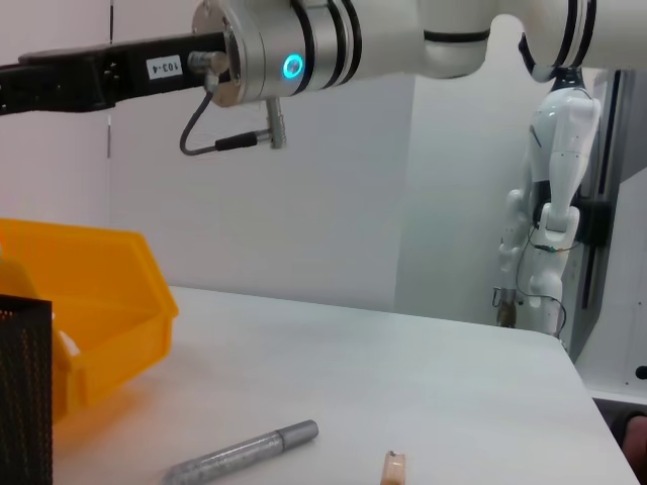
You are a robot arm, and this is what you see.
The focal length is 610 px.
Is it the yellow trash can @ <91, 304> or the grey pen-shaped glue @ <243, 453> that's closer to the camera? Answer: grey pen-shaped glue
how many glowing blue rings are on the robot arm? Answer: there's one glowing blue ring.
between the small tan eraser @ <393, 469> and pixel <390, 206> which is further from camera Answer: pixel <390, 206>
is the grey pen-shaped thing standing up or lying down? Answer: lying down
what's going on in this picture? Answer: a white robot arm reaches over a white table that has a few small items and containers on it, with pale panels behind.
